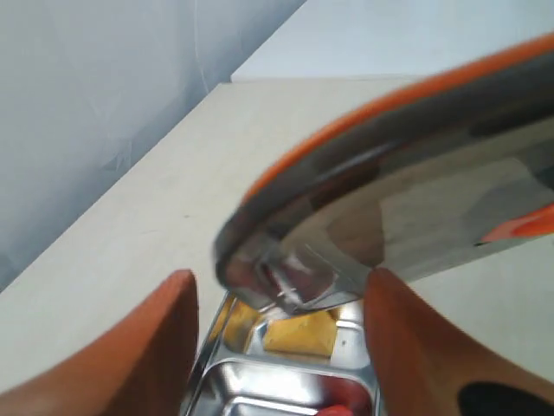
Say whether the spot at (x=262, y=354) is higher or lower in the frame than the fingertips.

Lower.

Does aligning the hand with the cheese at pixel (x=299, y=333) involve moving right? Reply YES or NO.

YES.

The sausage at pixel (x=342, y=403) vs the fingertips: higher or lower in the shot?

Lower.

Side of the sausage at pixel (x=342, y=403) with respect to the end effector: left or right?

Right.

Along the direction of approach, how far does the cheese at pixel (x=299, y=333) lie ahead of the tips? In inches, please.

Roughly 8.6in.

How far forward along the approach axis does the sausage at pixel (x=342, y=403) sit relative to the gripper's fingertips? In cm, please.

Roughly 16.7cm.

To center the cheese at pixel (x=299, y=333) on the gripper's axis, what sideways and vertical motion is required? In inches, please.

0.8in to the right, 7.4in down.

